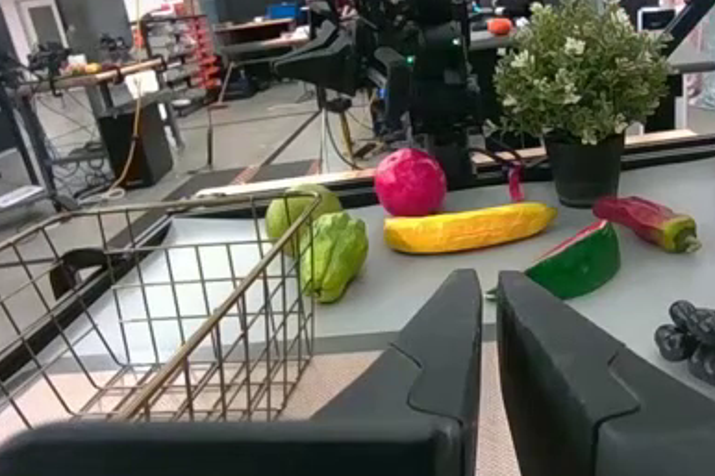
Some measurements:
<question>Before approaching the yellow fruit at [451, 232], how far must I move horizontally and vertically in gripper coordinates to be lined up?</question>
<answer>3 mm to the right; 136 mm down</answer>
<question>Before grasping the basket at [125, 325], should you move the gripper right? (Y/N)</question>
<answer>N</answer>
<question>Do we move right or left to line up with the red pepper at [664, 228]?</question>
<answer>Right</answer>
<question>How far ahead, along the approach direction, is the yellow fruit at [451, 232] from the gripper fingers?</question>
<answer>336 mm</answer>
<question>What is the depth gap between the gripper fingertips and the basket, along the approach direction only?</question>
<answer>294 mm</answer>
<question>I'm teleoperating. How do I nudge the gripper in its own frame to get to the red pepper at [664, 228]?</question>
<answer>152 mm to the right; 115 mm down; 294 mm forward</answer>
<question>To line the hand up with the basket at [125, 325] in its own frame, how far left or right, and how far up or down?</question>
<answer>245 mm to the left; 195 mm down</answer>
